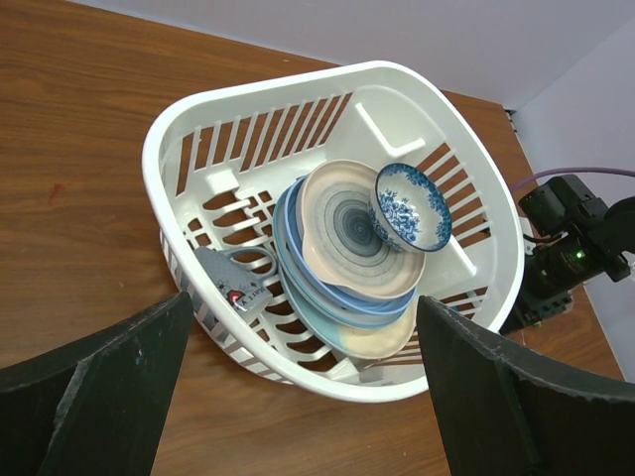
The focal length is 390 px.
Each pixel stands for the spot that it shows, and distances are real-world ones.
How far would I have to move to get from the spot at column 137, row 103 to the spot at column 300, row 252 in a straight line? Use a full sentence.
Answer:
The Euclidean distance from the spot at column 137, row 103 to the spot at column 300, row 252 measures 30.1 centimetres.
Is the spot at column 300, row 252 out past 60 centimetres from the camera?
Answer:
Nope.
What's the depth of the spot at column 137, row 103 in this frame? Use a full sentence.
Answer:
Looking through the camera, the spot at column 137, row 103 is about 49.4 centimetres away.
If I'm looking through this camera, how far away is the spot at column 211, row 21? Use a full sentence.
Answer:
The spot at column 211, row 21 has a depth from the camera of 58.6 centimetres.
